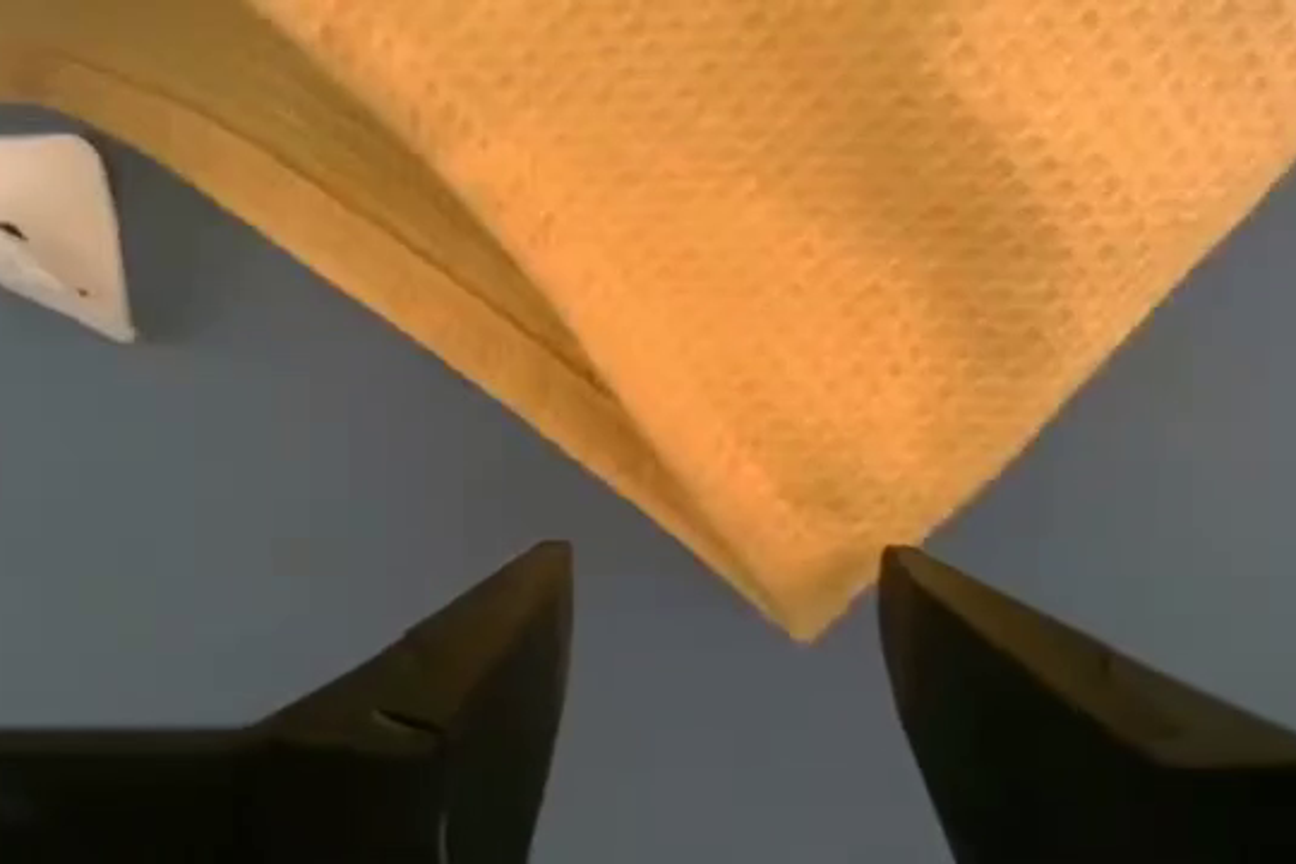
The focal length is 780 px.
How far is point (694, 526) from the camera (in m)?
0.133
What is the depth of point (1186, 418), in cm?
14.1
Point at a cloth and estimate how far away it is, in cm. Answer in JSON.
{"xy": [781, 231], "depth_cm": 11.5}
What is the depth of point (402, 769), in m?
0.050
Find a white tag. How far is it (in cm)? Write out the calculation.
Position in the image: (1, 200)
Opposite edges: (2, 284), (70, 136)
Span in pixels = sqrt((70 - 2)**2 + (284 - 136)**2) = 163 px
Physical span ~ 2.8 cm
Distance = focal length * physical span / span in pixels = 780 * 2.8 / 163 = 13.4 cm
